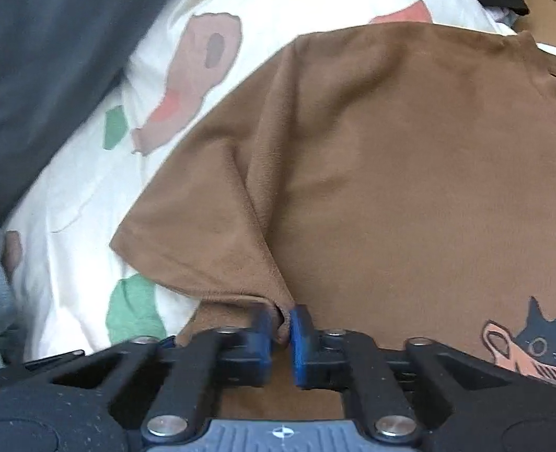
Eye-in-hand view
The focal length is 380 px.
Operator: Which is closest to the camera between the spot at pixel x=62, y=109 and the brown T-shirt @ x=550, y=344?
Robot: The brown T-shirt @ x=550, y=344.
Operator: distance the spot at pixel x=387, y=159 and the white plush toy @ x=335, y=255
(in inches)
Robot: No white plush toy in view.
